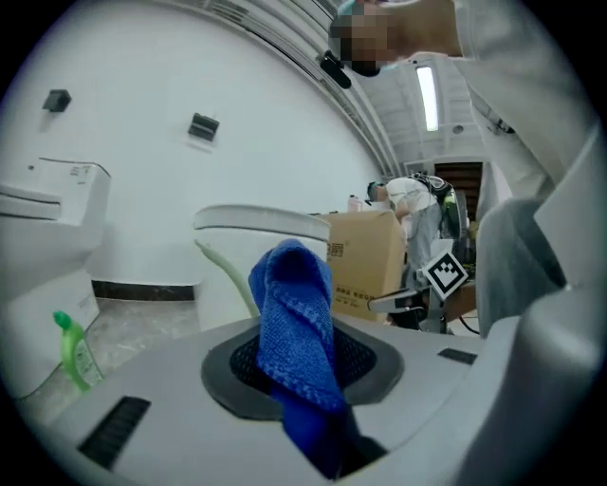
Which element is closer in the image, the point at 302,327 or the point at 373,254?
the point at 302,327

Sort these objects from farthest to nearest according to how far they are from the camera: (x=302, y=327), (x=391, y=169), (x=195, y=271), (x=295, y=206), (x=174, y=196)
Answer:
1. (x=391, y=169)
2. (x=295, y=206)
3. (x=195, y=271)
4. (x=174, y=196)
5. (x=302, y=327)

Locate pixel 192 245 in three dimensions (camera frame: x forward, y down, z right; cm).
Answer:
(72.8, 0.8, -64.9)

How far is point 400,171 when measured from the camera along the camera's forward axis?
282.2 cm

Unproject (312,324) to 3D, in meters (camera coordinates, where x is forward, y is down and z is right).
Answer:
(0.069, 0.042, 0.006)

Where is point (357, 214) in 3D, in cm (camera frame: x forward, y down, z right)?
(77.9, -17.2, 31.8)

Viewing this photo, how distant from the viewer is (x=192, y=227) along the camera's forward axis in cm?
71.9

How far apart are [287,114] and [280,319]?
164.2 centimetres

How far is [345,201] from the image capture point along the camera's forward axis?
1889mm

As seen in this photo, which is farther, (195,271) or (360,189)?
(360,189)

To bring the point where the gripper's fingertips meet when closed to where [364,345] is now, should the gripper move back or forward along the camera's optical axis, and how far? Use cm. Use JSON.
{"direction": "back", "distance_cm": 5.4}

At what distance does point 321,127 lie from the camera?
144.8cm

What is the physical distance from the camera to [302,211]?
4.361 ft

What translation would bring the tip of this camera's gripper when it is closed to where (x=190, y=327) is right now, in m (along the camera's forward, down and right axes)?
(0.385, 0.322, -0.511)

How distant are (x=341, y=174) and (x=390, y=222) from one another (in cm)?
141.2

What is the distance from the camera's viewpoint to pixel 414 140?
211.8 cm

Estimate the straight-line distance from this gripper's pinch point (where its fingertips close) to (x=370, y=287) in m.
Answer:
0.71

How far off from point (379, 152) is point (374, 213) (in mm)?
2751

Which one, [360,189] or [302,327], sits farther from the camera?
[360,189]

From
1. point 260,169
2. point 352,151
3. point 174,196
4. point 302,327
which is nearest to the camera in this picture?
point 302,327

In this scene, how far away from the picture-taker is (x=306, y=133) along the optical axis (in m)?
1.28

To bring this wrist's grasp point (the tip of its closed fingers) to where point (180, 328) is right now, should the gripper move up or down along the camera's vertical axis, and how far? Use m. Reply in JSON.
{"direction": "down", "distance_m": 0.318}

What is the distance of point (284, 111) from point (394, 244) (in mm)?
1460

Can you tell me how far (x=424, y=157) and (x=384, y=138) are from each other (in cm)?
150.9

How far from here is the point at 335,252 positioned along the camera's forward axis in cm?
84.9

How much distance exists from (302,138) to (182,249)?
1.41 meters

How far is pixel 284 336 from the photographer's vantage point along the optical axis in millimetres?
61
